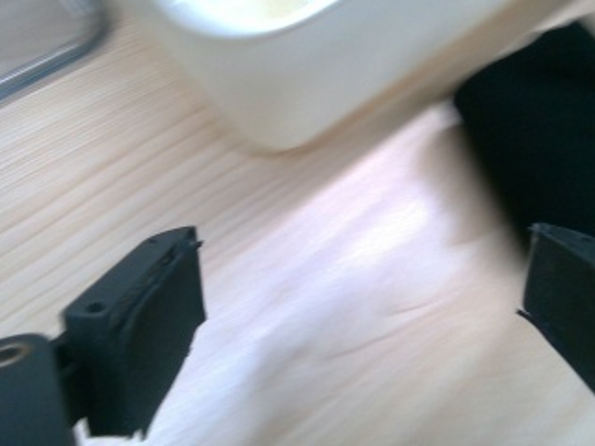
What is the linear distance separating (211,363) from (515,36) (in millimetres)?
232

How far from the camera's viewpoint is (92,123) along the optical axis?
20.4 cm

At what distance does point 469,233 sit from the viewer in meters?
0.172

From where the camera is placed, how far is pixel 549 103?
0.168 m

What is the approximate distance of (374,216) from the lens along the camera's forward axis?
0.177 m

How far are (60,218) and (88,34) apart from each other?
116 millimetres

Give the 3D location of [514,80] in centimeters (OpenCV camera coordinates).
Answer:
(9.7, -6.4, 17.4)

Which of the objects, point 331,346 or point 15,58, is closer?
point 331,346

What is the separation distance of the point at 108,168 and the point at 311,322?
11.9cm

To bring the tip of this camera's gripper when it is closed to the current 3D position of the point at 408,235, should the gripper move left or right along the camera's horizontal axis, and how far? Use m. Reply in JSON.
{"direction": "right", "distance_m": 0.031}

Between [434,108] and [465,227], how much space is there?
2.60 inches

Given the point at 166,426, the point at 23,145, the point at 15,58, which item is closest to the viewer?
the point at 166,426

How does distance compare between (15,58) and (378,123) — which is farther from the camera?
(15,58)

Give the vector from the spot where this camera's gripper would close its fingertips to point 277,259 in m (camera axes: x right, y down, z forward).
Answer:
(-0.025, 0.009, 0.059)

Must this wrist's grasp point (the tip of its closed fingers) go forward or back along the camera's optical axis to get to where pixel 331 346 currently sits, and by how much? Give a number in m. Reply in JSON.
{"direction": "forward", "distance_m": 0.043}

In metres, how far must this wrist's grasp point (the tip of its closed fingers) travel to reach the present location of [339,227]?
0.064

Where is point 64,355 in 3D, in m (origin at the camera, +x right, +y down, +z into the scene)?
(-0.038, 0.022, 0.067)

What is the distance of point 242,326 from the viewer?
0.525ft

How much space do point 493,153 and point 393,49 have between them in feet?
0.208

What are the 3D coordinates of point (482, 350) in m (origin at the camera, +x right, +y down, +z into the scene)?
(0.072, 0.049, 0.151)

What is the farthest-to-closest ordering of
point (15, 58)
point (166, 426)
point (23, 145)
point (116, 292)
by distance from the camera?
point (15, 58) > point (23, 145) > point (166, 426) > point (116, 292)

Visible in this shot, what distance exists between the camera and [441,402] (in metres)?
0.145

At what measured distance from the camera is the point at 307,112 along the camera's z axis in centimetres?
16.8

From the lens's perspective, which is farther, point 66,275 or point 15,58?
point 15,58

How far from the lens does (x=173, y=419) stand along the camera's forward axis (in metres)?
0.148

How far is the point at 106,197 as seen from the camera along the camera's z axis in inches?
7.35

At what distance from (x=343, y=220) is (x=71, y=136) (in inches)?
5.46
